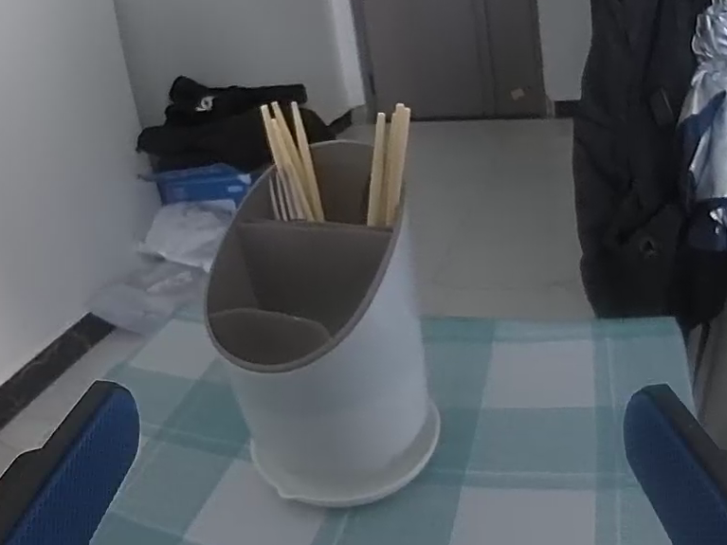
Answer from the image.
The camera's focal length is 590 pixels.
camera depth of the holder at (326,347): 25.2cm
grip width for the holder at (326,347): 10.5cm
